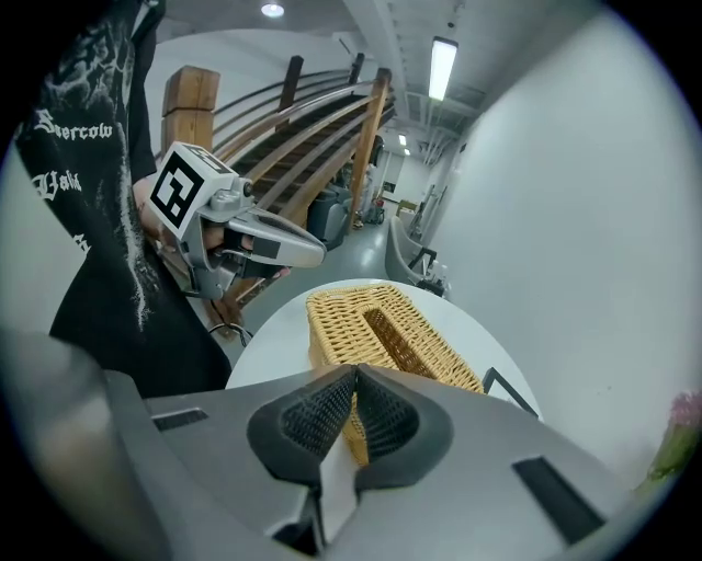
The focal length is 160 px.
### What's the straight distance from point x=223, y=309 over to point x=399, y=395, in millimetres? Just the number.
1063

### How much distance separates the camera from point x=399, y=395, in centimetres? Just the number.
6.4

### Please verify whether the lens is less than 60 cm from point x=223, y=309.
Nope

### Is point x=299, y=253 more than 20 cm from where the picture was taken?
Nope

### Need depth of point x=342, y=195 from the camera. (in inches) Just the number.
68.8

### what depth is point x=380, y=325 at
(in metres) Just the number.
0.204

